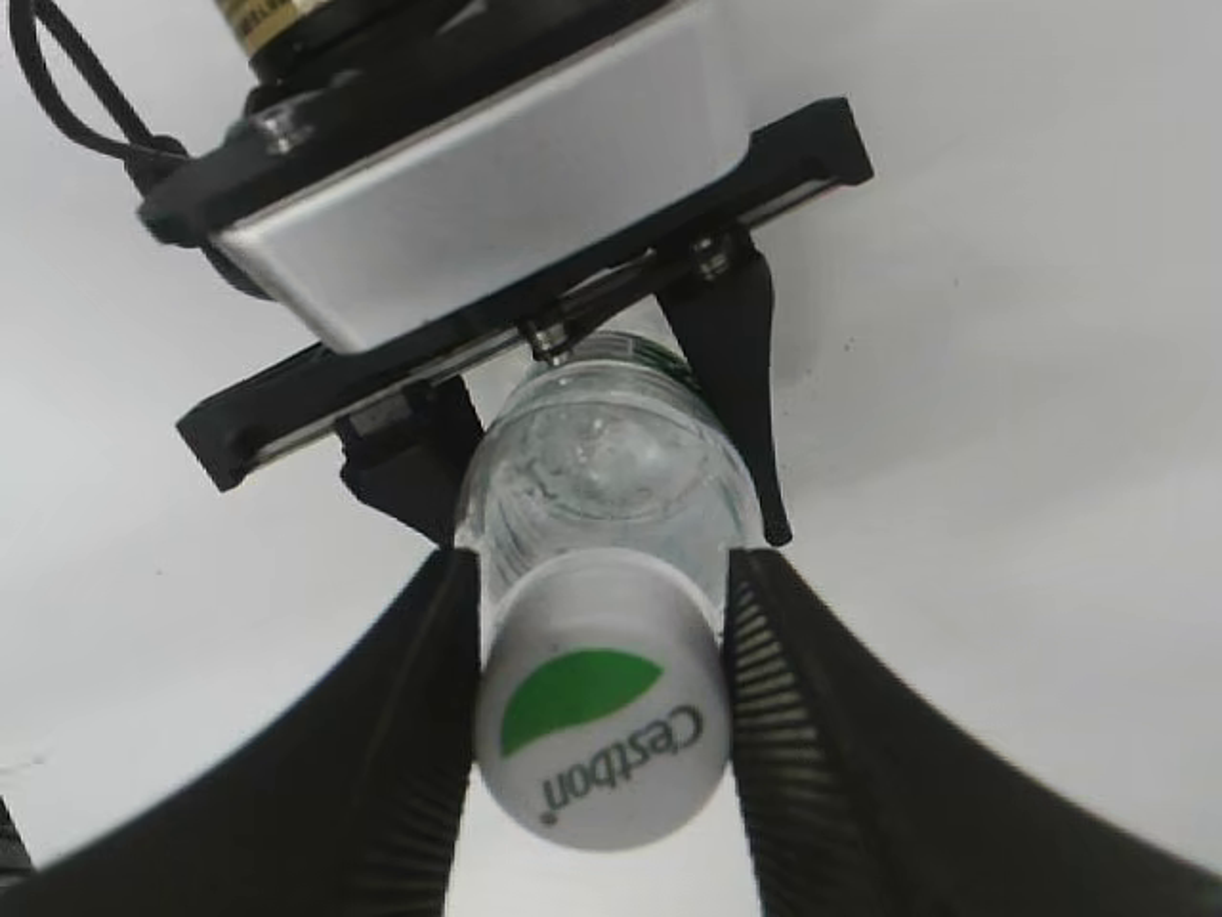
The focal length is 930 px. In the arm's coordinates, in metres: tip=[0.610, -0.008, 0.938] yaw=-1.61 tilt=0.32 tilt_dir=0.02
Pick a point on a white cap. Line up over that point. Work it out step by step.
White cap: at (596, 734)
Where the gripper would land: (607, 622)
Gap right in the image ≈ -0.002 m
Gap up in the image ≈ -0.003 m
Image right, in the arm's axes = (cos(yaw), sin(yaw)) = (cos(-1.61), sin(-1.61)) = (-0.039, -0.999)
Image up, in the arm's axes = (-sin(yaw), cos(yaw)) = (0.999, -0.039)
Move = gap right × image right + gap up × image up = -0.002 × (-0.039, -0.999) + (-0.003) × (0.999, -0.039) = (-0.003, 0.002) m
Target = tip + move = (0.610, -0.008) + (-0.003, 0.002) = (0.607, -0.006) m
Length of the move = √((-0.003)² + 0.002²) = 0.004 m
Lined up to begin with (within 0.02 m)? 0.004 < 0.02, so yes
